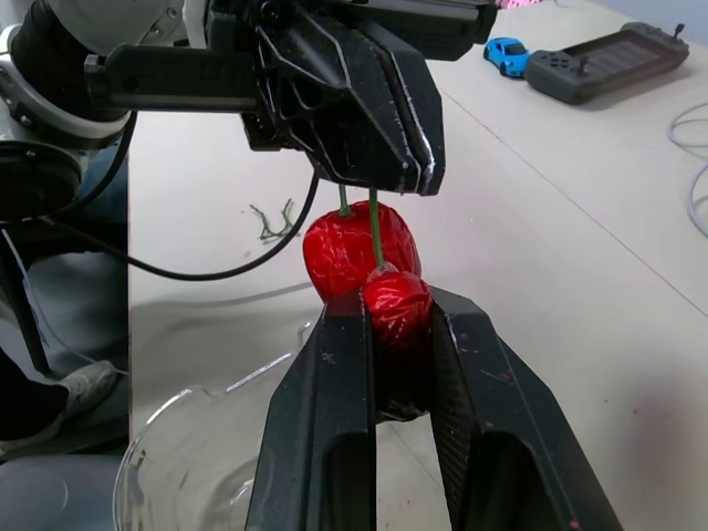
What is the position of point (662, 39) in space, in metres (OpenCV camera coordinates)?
(0.388, -0.287, 0.539)

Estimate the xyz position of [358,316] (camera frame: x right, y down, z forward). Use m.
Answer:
(0.001, 0.009, 0.077)

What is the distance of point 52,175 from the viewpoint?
0.24m

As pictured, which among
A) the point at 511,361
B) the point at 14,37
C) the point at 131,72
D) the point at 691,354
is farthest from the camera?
the point at 691,354

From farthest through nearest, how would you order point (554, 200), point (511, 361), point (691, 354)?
1. point (554, 200)
2. point (691, 354)
3. point (511, 361)

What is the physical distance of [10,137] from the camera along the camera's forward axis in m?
0.22

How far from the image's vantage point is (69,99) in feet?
0.71

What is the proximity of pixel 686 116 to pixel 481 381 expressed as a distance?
590mm

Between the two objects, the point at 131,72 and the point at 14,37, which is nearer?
the point at 131,72

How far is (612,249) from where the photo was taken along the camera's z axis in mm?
351

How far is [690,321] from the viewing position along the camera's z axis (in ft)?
0.98

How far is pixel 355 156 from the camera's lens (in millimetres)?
90

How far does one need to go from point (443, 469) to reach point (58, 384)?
1.18 metres

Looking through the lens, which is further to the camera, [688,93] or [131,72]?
[688,93]

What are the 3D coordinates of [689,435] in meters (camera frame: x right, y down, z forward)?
(0.193, 0.098, 0.246)

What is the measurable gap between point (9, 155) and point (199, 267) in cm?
15.9

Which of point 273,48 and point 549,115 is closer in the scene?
point 273,48

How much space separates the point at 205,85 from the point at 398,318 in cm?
9.9

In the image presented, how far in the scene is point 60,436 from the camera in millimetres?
955

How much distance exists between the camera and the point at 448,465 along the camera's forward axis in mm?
69

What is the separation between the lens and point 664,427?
0.25 metres

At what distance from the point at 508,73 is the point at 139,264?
50.3 cm

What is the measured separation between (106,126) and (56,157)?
32mm
